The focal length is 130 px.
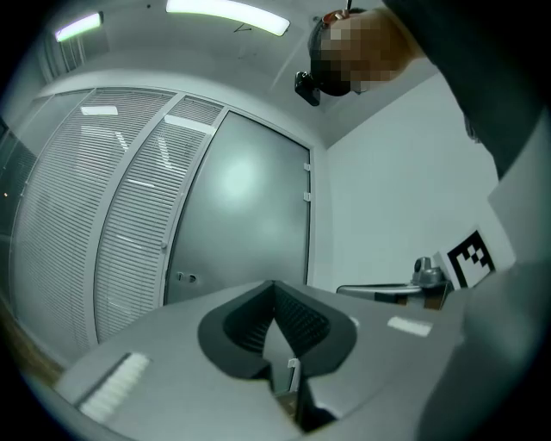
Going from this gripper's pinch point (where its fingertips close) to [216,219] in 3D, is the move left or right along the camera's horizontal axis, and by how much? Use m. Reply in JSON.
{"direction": "left", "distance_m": 0.317}

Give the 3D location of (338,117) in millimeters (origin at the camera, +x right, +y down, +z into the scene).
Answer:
(798, -1264, 1285)

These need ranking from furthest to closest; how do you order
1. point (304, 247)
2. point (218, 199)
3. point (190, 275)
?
1. point (304, 247)
2. point (218, 199)
3. point (190, 275)

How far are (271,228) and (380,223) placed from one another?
2.168 feet

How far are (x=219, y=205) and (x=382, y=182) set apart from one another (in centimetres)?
100.1

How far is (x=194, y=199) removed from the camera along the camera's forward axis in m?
0.620

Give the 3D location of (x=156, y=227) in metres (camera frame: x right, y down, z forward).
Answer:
(-0.564, 0.045, 0.490)

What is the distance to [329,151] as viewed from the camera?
119.9 centimetres

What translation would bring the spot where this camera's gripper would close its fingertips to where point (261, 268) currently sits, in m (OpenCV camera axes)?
(-0.084, 0.227, 0.588)

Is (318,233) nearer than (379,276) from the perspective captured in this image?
No

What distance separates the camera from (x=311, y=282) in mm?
773

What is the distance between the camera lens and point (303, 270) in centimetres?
81.4

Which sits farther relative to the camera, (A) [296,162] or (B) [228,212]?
(A) [296,162]

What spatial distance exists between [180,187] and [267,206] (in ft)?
1.668

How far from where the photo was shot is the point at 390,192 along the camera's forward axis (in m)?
0.615

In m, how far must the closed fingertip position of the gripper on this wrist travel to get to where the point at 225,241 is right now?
0.604

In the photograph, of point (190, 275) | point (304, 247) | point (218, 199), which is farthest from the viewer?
point (304, 247)

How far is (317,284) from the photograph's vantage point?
2.580 feet

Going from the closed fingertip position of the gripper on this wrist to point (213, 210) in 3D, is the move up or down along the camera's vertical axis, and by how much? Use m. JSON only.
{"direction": "up", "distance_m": 0.095}

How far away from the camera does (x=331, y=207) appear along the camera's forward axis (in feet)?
3.385

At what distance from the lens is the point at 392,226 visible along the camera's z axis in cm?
57.8

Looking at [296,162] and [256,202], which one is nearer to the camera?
[256,202]

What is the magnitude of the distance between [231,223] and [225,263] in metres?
0.216

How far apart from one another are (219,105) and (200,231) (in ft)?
3.302

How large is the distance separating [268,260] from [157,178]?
759 millimetres

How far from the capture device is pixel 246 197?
0.759 metres

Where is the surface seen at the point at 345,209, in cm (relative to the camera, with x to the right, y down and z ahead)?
(53.2, -6.5, 90.4)
